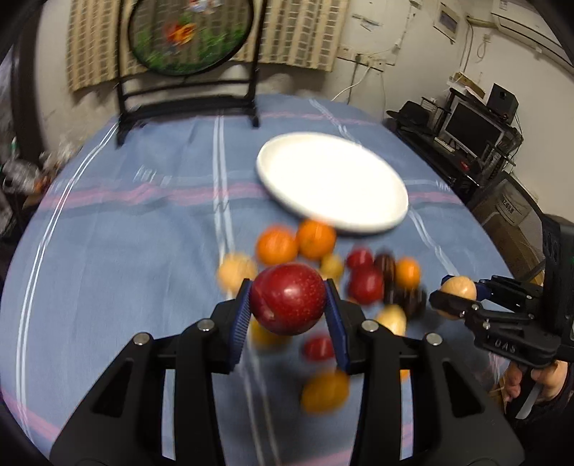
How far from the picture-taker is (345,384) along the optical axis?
0.138 meters

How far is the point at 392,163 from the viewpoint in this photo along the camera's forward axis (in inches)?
17.57

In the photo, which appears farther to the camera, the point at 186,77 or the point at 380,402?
the point at 186,77

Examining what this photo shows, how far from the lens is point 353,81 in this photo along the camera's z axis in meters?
1.064

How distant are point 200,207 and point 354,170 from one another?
0.937 feet

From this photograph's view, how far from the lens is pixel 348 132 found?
0.515 m

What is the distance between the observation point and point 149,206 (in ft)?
0.855

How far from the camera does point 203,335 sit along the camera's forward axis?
6.5cm

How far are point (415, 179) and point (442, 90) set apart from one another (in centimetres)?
148.1

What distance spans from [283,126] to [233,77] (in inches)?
29.25

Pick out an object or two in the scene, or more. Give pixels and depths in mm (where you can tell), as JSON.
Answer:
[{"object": "monitor", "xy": [470, 129]}, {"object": "red apple", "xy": [287, 297], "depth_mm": 95}]

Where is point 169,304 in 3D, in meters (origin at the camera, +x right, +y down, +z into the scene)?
(-0.115, 0.075, 0.186)

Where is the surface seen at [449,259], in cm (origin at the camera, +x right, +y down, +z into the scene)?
(26.4, 5.2, 28.3)

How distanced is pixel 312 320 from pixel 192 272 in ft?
0.532

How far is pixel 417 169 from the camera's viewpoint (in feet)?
1.492

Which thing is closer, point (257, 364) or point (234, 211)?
point (257, 364)

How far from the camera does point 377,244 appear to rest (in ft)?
0.933

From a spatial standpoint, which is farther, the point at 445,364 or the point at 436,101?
the point at 436,101
